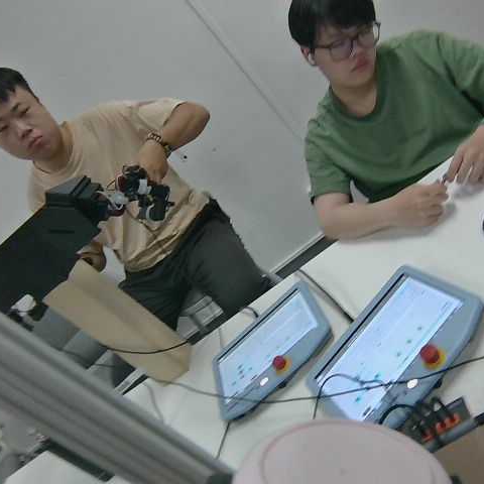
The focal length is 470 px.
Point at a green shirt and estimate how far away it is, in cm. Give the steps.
Pixel: (439, 80)
Opposite edges: (310, 192), (476, 45)
Size in pixels = √((476 - 310)² + (192 - 45)²) = 222 px
Actual size ≈ 53.4 cm
Depth = focal length × actual size / size in pixels = 470 × 53.4 / 222 = 113.1 cm
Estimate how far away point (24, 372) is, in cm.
39.0
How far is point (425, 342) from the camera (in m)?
0.752
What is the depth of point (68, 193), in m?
0.971
